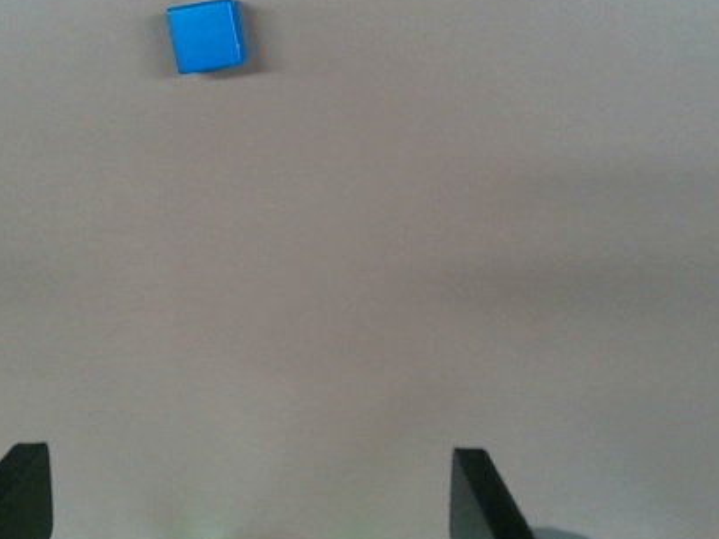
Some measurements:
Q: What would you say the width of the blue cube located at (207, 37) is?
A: Roughly 5.3 cm.
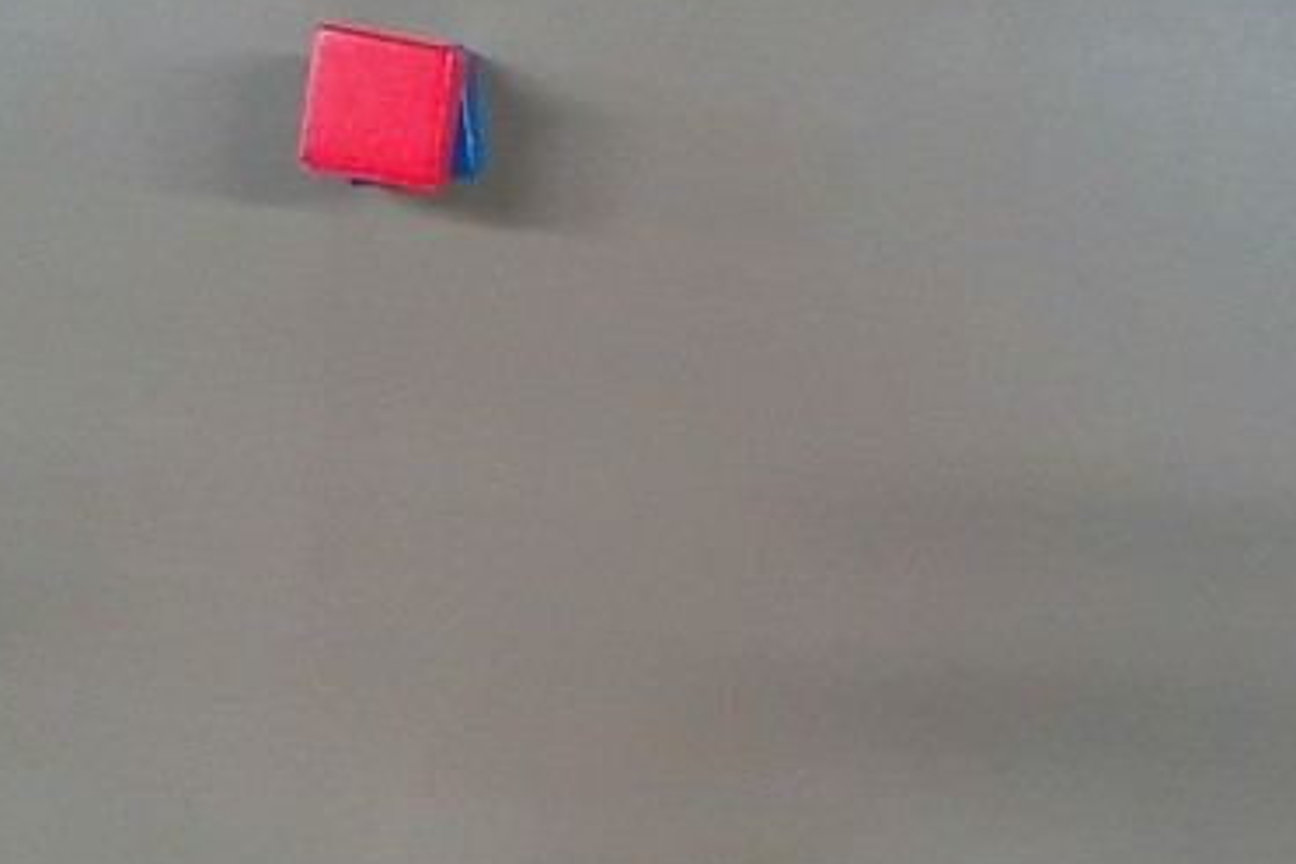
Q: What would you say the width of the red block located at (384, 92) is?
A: Roughly 5.2 cm.
